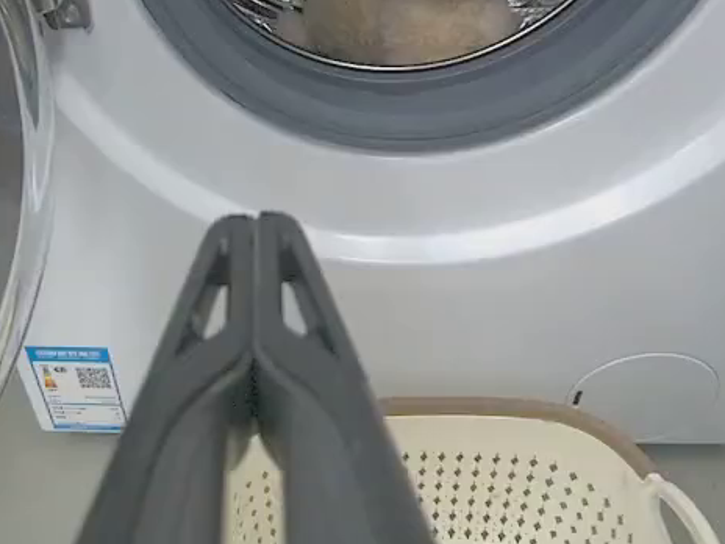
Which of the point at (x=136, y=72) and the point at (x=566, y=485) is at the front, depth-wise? The point at (x=136, y=72)
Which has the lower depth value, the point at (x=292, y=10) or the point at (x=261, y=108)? The point at (x=261, y=108)
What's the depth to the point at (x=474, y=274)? 539 mm
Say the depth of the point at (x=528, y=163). 499 mm
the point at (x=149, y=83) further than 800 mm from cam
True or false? False
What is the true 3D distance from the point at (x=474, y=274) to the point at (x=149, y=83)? 253 mm
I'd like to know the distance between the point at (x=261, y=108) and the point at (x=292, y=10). 279 mm
